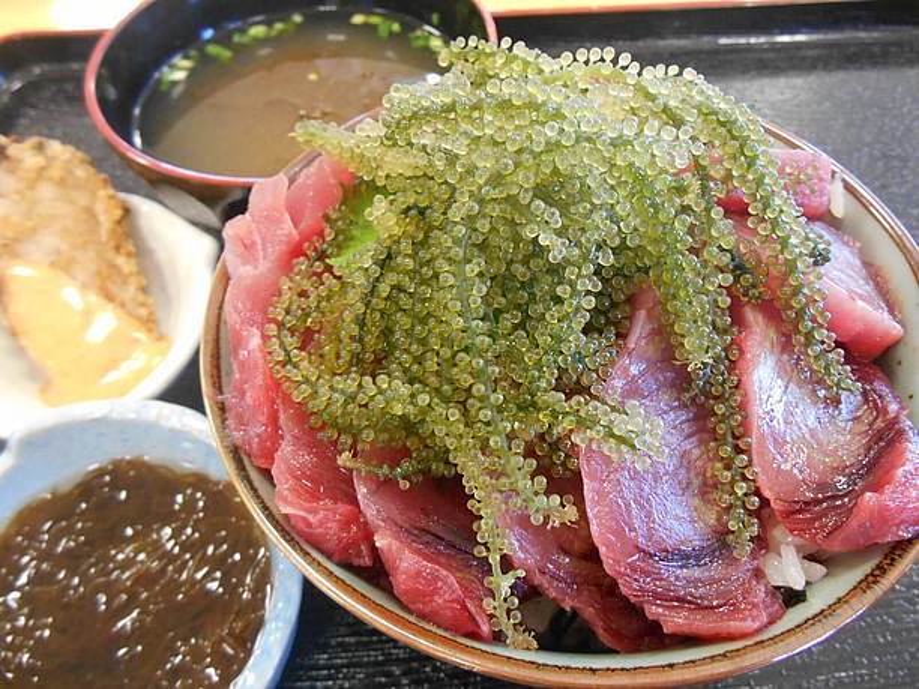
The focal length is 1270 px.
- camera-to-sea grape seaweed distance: 9.8 inches.
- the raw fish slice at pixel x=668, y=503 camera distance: 9.9 inches.
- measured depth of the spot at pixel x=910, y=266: 11.1 inches.
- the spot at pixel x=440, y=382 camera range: 9.8 inches.
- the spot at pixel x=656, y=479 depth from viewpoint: 10.0 inches.
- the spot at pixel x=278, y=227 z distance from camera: 11.2 inches.
